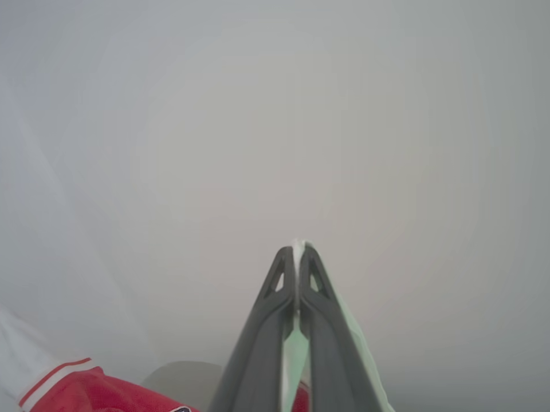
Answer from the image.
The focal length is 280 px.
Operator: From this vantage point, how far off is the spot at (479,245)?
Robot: The spot at (479,245) sits about 421 millimetres away.
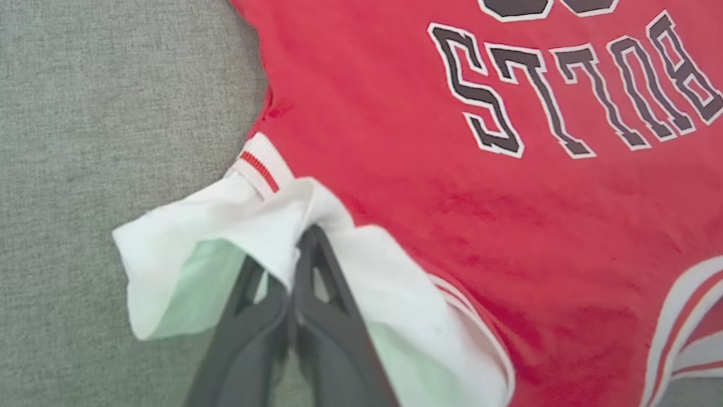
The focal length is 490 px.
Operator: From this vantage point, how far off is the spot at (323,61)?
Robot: The spot at (323,61) sits about 198 millimetres away.
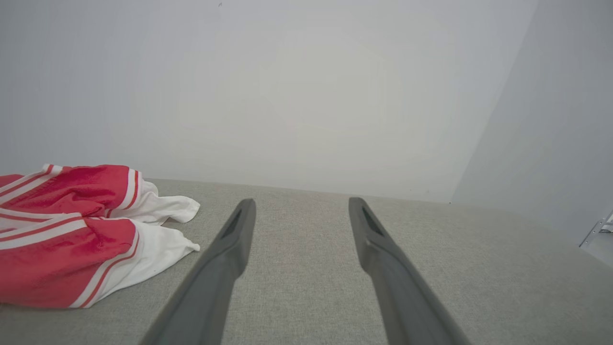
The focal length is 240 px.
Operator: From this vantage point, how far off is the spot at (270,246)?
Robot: The spot at (270,246) sits about 300 millimetres away.
